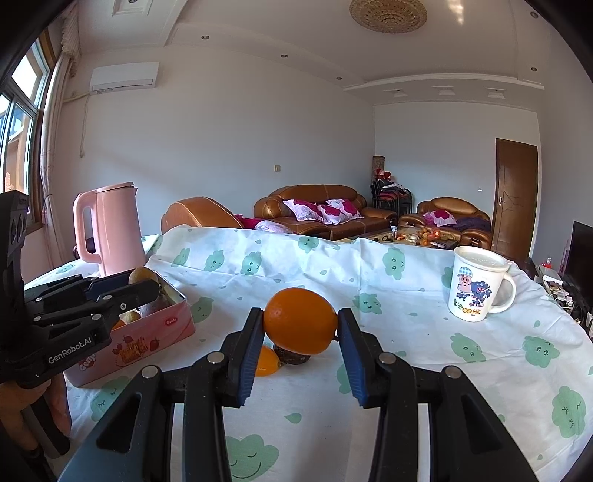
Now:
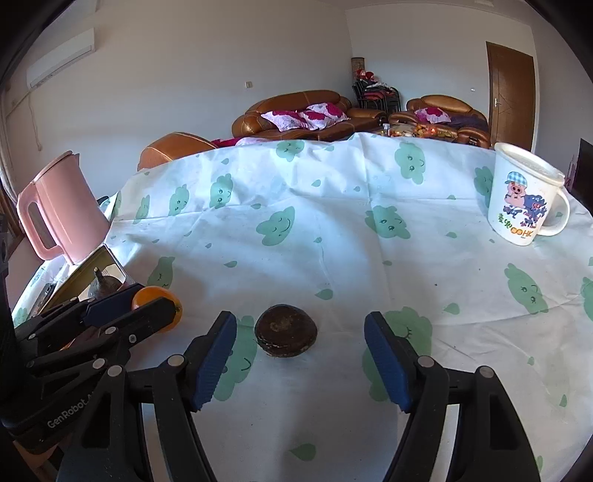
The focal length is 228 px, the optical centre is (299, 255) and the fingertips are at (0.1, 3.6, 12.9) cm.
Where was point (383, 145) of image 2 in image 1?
[376, 249]
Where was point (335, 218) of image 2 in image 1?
[332, 296]
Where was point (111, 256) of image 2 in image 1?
[166, 281]
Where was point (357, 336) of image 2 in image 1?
[335, 361]
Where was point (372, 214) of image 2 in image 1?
[358, 298]
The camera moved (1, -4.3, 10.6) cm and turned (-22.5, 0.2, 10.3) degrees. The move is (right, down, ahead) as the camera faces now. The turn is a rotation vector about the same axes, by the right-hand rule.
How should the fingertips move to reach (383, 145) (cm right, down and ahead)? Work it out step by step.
In image 1: (376, 249)
Lens distortion: too large to triangulate
Depth by eye ≈ 27.8 cm
Right of the camera ≈ 11.8 cm
Down from the camera ≈ -15.4 cm
Offset = (right, down, depth) − fingertips = (11.8, -15.4, 27.8) − (0.1, 3.6, 12.9) = (11.7, -19.0, 14.9) cm
Between the fingers? no
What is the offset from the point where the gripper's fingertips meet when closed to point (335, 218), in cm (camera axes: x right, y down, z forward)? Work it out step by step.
In image 1: (332, 296)
Lens distortion: too large to triangulate
Depth by eye ≈ 23.7 cm
Right of the camera = (x − centre x) × depth ÷ focal length = (335 − 299) × 23.7 ÷ 228 = 3.7 cm
Down from the camera = (y − centre y) × depth ÷ focal length = (218 − 255) × 23.7 ÷ 228 = -3.8 cm
Offset = (right, down, depth) − fingertips = (3.7, -3.8, 23.7) − (0.1, 3.6, 12.9) = (3.6, -7.4, 10.8) cm
Between the fingers? no
